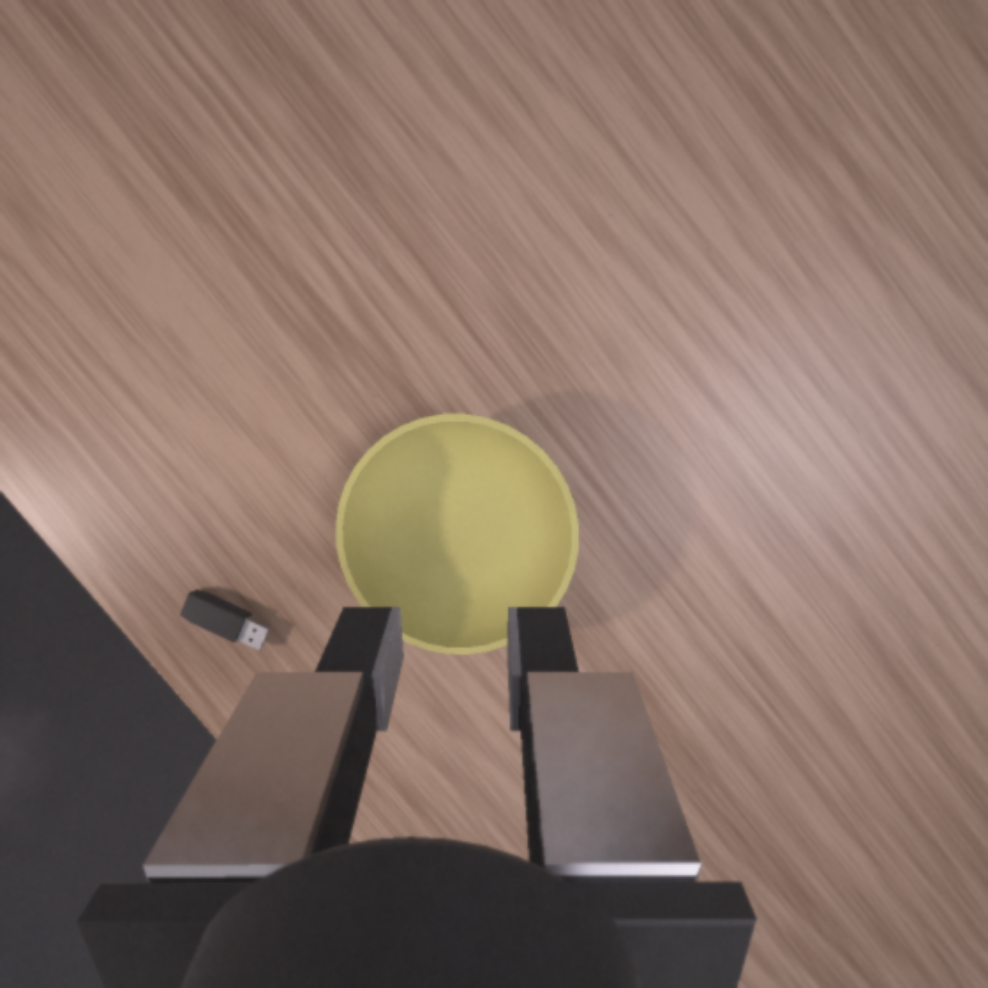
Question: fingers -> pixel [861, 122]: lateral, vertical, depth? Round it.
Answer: Right: 16 cm / up: 15 cm / forward: 14 cm

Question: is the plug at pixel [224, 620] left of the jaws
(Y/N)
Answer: Y

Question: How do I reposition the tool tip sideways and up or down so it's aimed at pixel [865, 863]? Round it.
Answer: Right: 19 cm / down: 17 cm

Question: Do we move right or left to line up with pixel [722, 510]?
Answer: Right

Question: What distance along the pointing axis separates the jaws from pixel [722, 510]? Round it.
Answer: 10 cm

